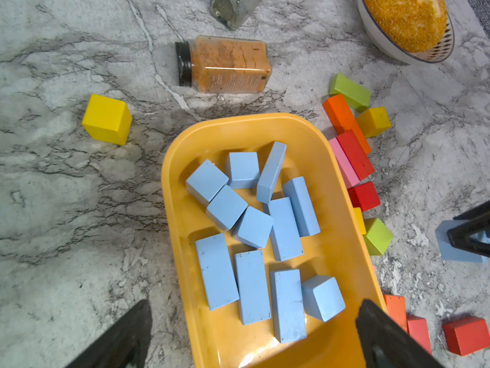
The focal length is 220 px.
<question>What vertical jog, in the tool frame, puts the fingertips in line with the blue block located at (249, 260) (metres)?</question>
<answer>The TCP, moving up or down in gripper coordinates to center on the blue block located at (249, 260), needs to go 0.074 metres down.</answer>
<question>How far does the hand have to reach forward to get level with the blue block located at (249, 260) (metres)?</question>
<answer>0.101 metres along the approach axis.</answer>
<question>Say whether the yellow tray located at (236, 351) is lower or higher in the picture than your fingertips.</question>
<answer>In the picture, the yellow tray located at (236, 351) appears lower than the fingertips.</answer>
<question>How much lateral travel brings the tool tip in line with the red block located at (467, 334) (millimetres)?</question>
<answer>Just about 267 millimetres right.</answer>
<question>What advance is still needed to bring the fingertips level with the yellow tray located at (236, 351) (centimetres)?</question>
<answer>Close to 5.8 centimetres.</answer>
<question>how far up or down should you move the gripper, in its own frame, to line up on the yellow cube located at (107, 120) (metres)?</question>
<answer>The TCP, moving up or down in the gripper's own frame to center on the yellow cube located at (107, 120), needs to go 0.045 metres up.</answer>
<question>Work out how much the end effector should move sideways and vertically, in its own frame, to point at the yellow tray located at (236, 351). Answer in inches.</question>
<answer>To line the gripper up with the yellow tray located at (236, 351) in its own frame, it should move 0.6 inches left and 5.4 inches down.</answer>
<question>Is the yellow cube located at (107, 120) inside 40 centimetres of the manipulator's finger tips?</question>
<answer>Yes</answer>
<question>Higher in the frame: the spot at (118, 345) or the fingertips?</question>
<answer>In the frame, the fingertips appear higher than the spot at (118, 345).</answer>
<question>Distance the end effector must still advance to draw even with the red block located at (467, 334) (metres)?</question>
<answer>The red block located at (467, 334) is 0.105 metres ahead.</answer>
